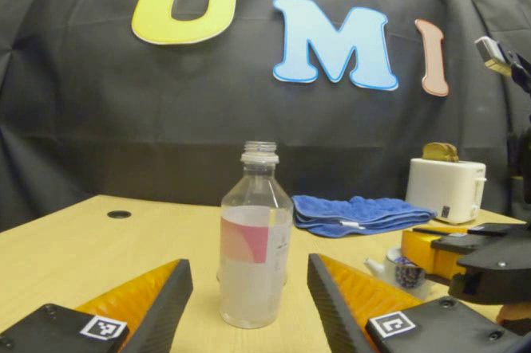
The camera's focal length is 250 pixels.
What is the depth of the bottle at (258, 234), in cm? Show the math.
Actual size ≈ 5.6 cm
Edge pixels: (221, 233), (289, 236)
Size in the image = √((289 - 221)² + (236 - 233)²) = 68 px
Depth = focal length · actual size / size in the image = 250 · 5.6 / 68 = 20.6 cm
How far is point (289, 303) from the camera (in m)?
0.238
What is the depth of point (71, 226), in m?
0.415
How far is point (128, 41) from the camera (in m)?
0.608
